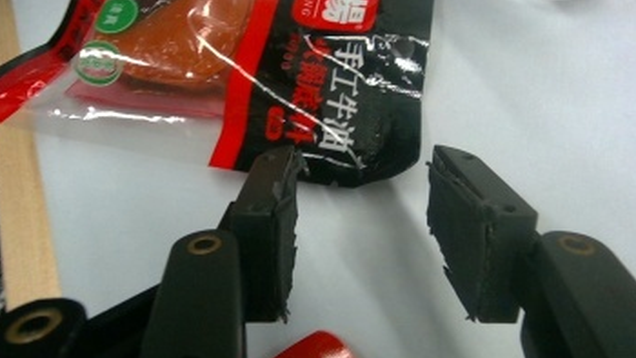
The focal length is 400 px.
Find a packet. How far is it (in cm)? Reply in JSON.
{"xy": [258, 35], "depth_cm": 14.3}
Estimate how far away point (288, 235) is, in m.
0.082
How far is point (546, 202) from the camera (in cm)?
12.9
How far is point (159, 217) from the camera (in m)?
0.140
